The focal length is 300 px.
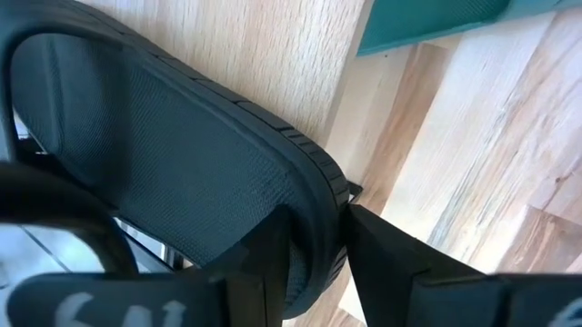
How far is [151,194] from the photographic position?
13.6 centimetres

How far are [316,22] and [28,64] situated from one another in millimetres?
146

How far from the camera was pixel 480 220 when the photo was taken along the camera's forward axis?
229 millimetres

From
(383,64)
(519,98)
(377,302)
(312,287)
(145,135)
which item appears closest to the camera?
(377,302)

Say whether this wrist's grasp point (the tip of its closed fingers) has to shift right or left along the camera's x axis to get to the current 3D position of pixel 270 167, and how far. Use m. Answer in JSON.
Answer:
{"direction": "left", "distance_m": 0.018}

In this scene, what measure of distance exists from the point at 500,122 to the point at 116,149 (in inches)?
9.51

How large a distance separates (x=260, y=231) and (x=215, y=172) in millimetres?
44

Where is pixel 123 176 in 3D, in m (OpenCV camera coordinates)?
(-0.082, 0.005, 0.141)

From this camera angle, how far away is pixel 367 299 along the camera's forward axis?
8.3cm

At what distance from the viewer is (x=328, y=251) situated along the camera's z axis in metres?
0.098

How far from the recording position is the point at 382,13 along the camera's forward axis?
205mm

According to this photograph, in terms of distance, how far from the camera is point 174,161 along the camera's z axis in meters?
0.124

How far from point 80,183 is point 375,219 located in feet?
0.500

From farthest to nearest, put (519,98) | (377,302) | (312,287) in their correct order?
(519,98) > (312,287) > (377,302)

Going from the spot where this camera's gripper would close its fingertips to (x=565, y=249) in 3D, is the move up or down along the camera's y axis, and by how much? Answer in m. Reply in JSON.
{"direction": "down", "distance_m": 0.040}

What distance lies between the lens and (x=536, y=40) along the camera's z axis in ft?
0.612

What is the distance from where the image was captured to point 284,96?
0.119 metres

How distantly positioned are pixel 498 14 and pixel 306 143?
0.140 meters

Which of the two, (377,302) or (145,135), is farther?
(145,135)

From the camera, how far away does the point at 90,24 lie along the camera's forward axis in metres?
0.121

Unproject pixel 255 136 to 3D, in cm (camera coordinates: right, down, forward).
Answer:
(-1.3, -1.1, 10.4)

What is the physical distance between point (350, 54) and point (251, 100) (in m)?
0.045

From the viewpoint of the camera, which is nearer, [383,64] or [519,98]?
[519,98]

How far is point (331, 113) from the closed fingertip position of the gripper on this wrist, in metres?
0.040

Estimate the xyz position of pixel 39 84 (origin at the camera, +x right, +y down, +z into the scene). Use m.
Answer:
(-0.129, -0.042, 0.148)

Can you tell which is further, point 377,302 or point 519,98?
point 519,98

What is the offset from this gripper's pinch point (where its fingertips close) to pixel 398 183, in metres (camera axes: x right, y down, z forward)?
(0.081, -0.005, 0.143)
